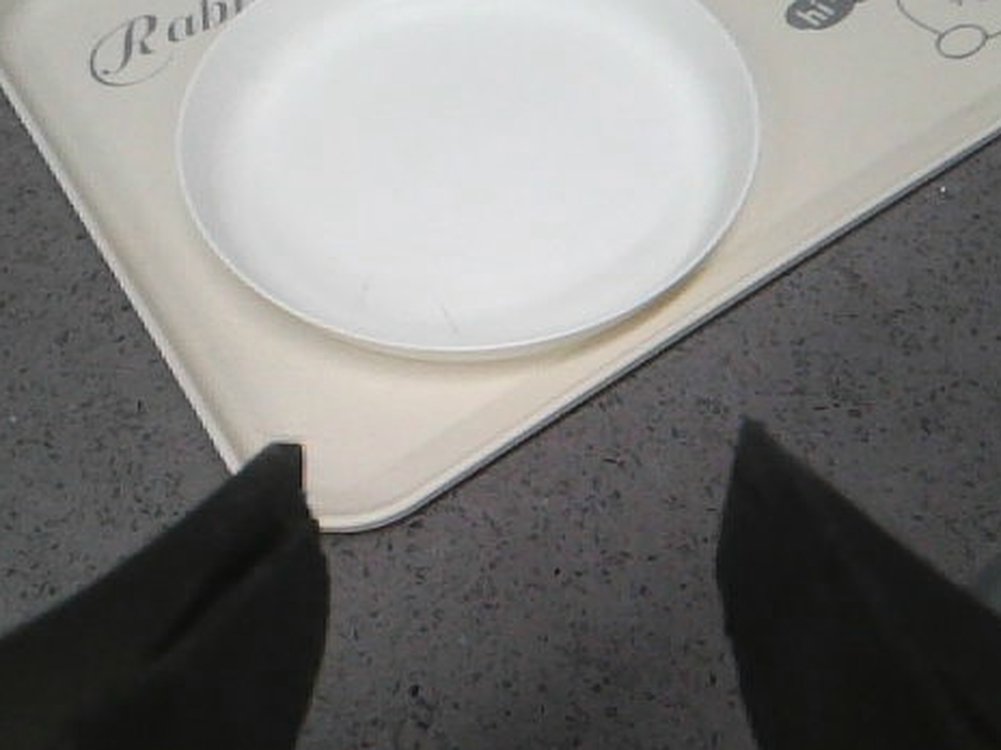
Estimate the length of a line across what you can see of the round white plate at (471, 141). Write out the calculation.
True span ≈ 18.2 cm
Edge pixels: (177, 141), (758, 141)
Apparent span = 758 - 177 = 581 px
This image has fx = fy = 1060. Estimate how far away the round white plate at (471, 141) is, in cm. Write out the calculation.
Distance from the camera = focal length * true span / apparent span = 1060 * 18.2 / 581 = 33.2 cm
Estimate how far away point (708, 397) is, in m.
0.299
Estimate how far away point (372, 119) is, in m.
0.359
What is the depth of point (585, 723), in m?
0.249
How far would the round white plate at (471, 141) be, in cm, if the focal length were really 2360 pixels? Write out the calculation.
Distance from the camera = focal length * true span / apparent span = 2360 * 18.2 / 581 = 73.9 cm
